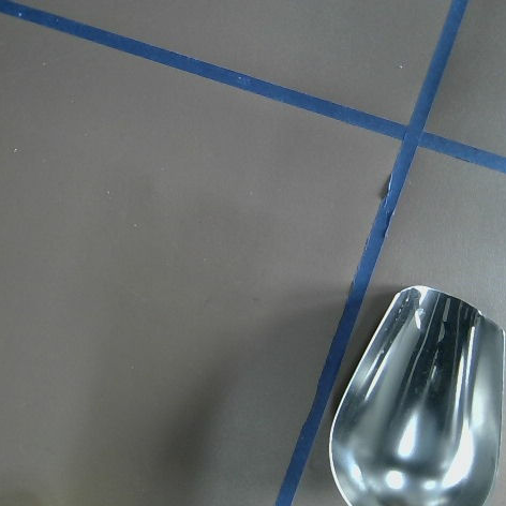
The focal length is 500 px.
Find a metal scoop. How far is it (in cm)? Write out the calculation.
Location: (419, 413)
Edge pixels: (342, 398), (501, 405)
Size in the image = √((501 - 342)² + (405 - 398)²) = 159 px
Actual size ≈ 9.9 cm
Distance from the camera = focal length · actual size / size in the image = 500 · 9.9 / 159 = 31.1 cm
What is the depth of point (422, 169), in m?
0.330
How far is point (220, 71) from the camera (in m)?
0.342
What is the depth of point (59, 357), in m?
0.346
